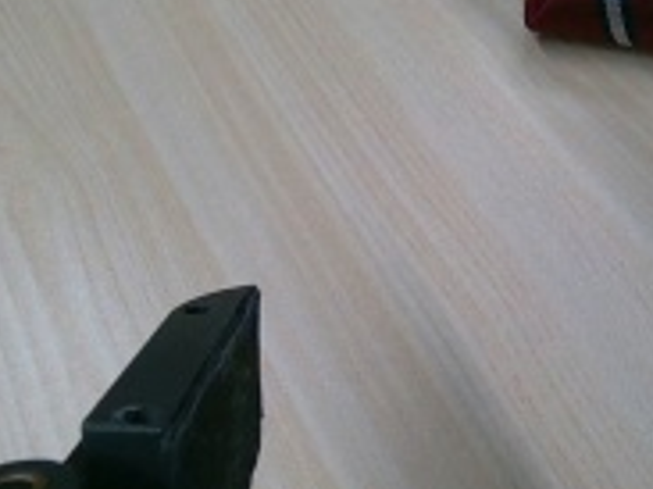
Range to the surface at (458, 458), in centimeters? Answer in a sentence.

The surface at (458, 458) is at a depth of 15.4 cm.

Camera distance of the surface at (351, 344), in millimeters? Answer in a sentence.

The distance between the lens and the surface at (351, 344) is 169 mm.

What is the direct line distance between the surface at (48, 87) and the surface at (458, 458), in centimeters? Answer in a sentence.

A straight line from the surface at (48, 87) to the surface at (458, 458) would be 14.7 cm long.

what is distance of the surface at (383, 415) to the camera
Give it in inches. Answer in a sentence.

The camera sees the surface at (383, 415) at a depth of 6.3 in.

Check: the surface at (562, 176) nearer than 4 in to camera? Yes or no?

no

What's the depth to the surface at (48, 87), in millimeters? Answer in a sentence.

Looking through the camera, the surface at (48, 87) is about 218 mm away.

